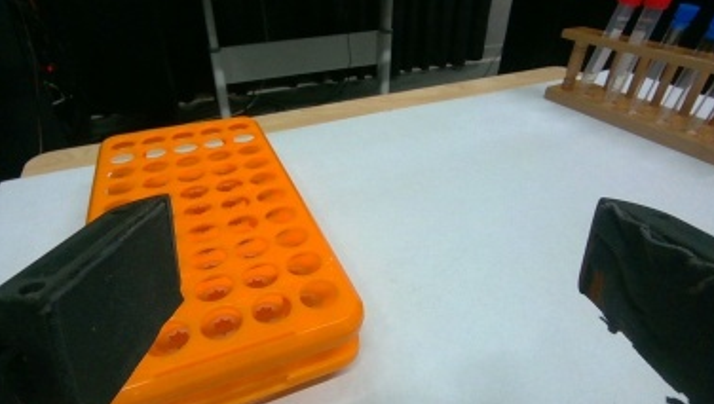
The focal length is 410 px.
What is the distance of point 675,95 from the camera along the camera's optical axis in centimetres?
55.1

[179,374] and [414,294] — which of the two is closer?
[179,374]

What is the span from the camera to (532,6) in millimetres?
1400

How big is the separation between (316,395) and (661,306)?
16.6 cm

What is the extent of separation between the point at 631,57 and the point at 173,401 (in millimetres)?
528

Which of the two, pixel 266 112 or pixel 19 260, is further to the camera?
pixel 266 112

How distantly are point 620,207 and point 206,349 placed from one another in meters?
0.15

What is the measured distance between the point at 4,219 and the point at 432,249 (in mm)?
330

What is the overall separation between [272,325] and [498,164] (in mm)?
291

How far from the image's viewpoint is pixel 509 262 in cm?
28.4

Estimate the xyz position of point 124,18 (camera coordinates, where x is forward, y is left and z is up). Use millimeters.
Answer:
(1423, 836, 662)

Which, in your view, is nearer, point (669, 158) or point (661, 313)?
point (661, 313)

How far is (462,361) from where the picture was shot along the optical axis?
8.65 inches

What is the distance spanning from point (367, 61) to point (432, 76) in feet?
2.35

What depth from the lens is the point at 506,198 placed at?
0.35 m

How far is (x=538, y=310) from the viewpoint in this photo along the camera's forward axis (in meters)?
0.25

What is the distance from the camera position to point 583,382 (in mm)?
213

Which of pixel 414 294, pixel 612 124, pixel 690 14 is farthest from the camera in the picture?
pixel 612 124

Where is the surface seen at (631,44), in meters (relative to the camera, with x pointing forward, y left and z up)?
(0.439, -0.287, 0.166)

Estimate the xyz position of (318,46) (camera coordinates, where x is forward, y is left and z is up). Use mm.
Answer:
(1768, 170, 676)

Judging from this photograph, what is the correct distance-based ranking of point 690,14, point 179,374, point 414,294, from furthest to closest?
point 690,14 > point 414,294 > point 179,374

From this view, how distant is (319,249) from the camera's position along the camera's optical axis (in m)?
0.22

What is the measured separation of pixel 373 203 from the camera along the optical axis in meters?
0.34
